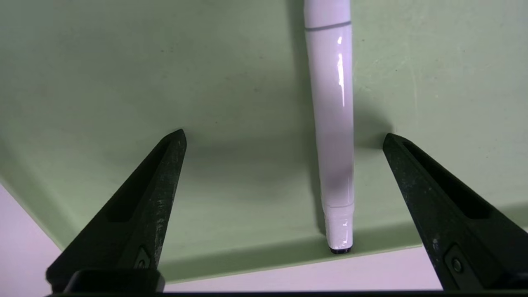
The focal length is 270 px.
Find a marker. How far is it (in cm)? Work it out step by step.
Location: (332, 123)
Edge pixels: (315, 127), (353, 124)
Size in pixels = sqrt((353 - 315)**2 + (127 - 124)**2) = 38 px
True size ~ 1.5 cm
Depth = focal length * true size / size in pixels = 270 * 1.5 / 38 = 10.7 cm
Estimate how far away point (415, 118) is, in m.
0.120
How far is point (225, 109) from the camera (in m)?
0.119
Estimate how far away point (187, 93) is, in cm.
11.5
